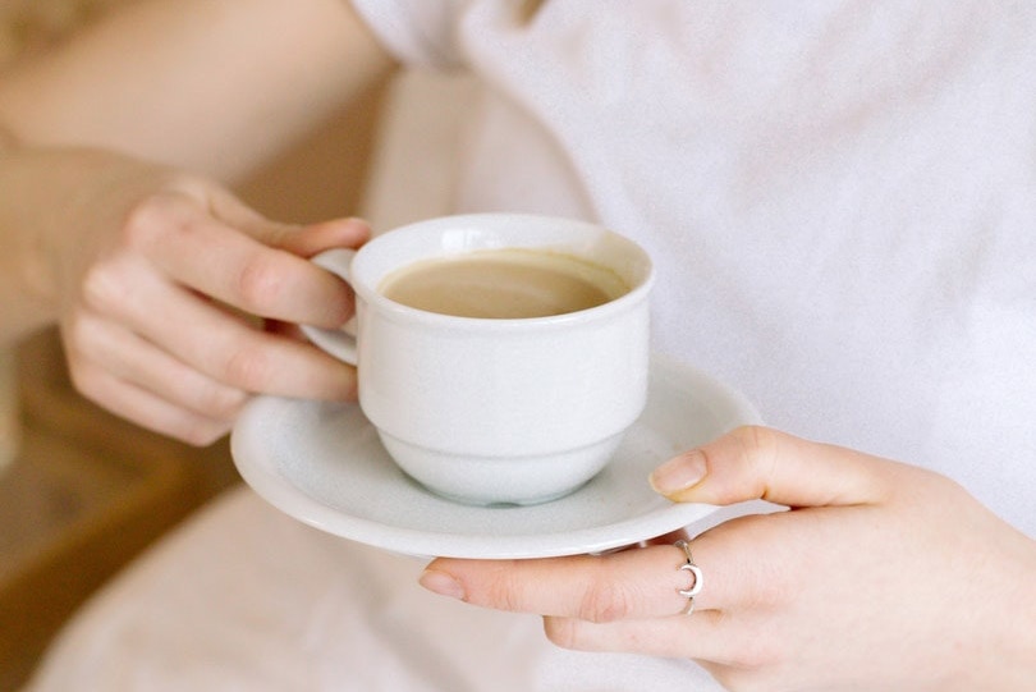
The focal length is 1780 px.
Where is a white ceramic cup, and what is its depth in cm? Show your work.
Position in the image: (495, 365)
Endpoints: (303, 329), (643, 398)
Apparent size = sqrt((643 - 303)^2 + (398 - 329)^2) = 347 px
Real size ≈ 9.1 cm
Depth = focal length * real size / apparent size = 1780 * 9.1 / 347 = 46.7 cm
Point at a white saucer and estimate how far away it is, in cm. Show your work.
Position in the image: (423, 522)
Endpoints: (251, 484), (757, 422)
Apparent size = sqrt((757 - 251)^2 + (484 - 422)^2) = 510 px
Real size ≈ 14.0 cm
Depth = focal length * real size / apparent size = 1780 * 14.0 / 510 = 48.9 cm
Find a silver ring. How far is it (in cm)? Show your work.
Position in the image: (693, 573)
Endpoints: (686, 541), (692, 612)
Apparent size = sqrt((692 - 686)^2 + (612 - 541)^2) = 71 px
Real size ≈ 1.8 cm
Depth = focal length * real size / apparent size = 1780 * 1.8 / 71 = 45.1 cm
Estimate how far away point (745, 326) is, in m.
0.569
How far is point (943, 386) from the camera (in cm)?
53.8
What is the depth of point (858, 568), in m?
0.464
